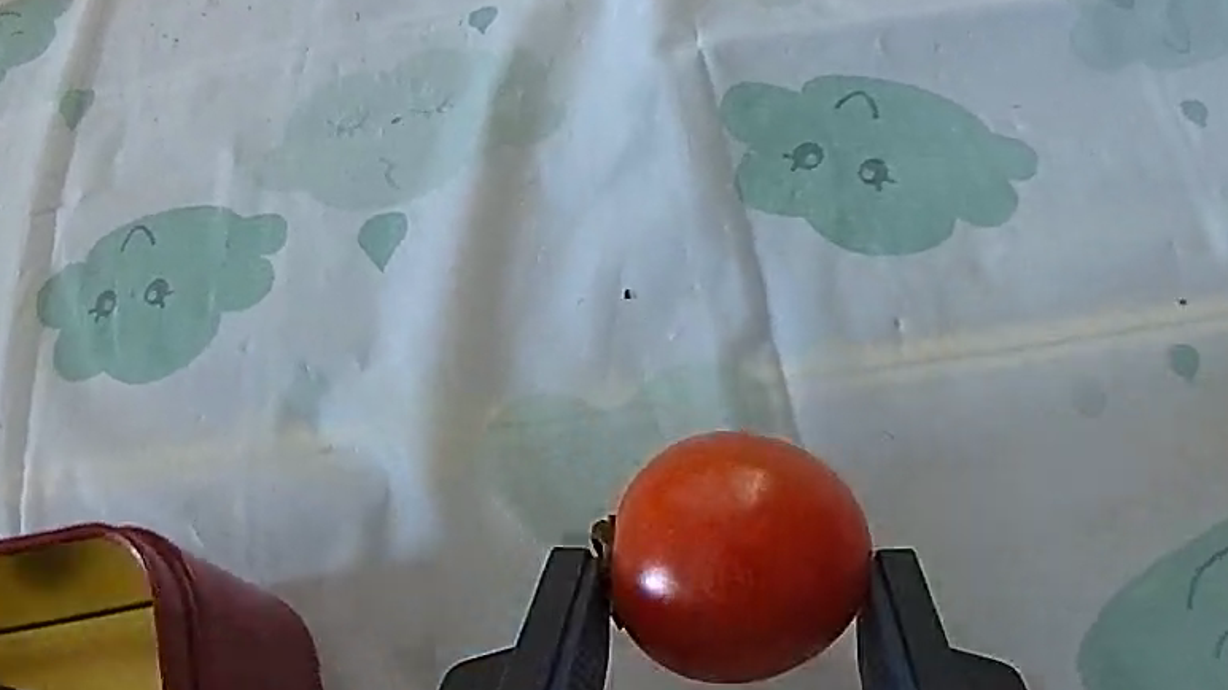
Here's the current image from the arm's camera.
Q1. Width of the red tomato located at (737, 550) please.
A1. 2.9 cm

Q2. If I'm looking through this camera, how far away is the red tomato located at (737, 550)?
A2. 10.5 cm

